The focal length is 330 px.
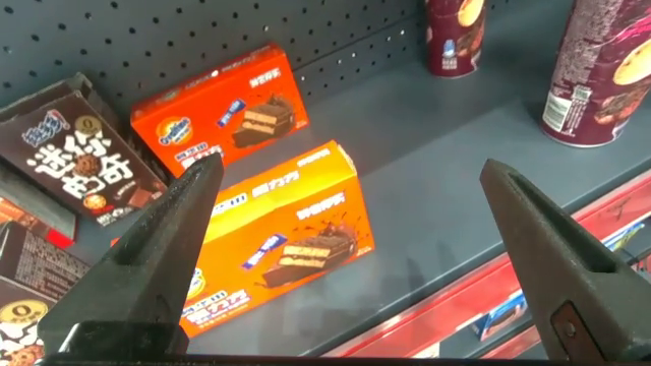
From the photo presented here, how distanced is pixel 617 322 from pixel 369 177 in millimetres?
286

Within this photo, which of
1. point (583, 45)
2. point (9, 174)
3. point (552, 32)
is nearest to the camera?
point (583, 45)

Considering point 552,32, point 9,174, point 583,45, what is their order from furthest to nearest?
point 552,32 → point 9,174 → point 583,45

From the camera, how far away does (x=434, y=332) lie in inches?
10.48

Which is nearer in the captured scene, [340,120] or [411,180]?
[411,180]

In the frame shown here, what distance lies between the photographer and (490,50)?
450mm

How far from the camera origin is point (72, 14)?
0.957 ft

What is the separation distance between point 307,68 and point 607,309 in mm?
397

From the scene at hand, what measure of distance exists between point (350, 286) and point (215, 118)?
9.01 inches

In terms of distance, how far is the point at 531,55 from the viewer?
42.5 cm

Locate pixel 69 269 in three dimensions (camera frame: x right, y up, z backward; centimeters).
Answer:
(-16.7, -5.5, -21.3)

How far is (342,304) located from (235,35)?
297 millimetres

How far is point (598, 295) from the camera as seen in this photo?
0.234 feet

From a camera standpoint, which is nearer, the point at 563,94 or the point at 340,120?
the point at 563,94

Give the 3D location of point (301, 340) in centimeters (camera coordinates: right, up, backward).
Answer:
(-2.0, -12.0, -25.8)

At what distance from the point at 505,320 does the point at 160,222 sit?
62.7cm

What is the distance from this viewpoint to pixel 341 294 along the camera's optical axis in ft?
0.902

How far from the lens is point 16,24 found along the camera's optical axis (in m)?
0.281

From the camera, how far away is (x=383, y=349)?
0.254 meters

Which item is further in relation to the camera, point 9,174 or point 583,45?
point 9,174

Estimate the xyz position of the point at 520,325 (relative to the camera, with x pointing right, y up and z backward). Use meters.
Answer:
(0.346, -0.252, -0.593)

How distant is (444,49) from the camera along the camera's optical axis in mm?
397

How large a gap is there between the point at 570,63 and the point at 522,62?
16.5 cm
